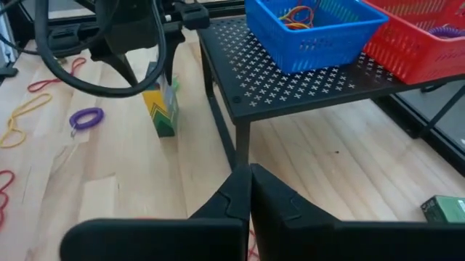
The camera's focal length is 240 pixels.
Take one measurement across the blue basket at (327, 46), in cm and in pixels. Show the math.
Physical span ≈ 12.9 cm
Edges: (256, 36), (370, 36)
Span in the image = 370 − 256 = 114 px
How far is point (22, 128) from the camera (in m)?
0.40
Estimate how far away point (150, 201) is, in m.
0.31
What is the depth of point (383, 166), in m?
0.34
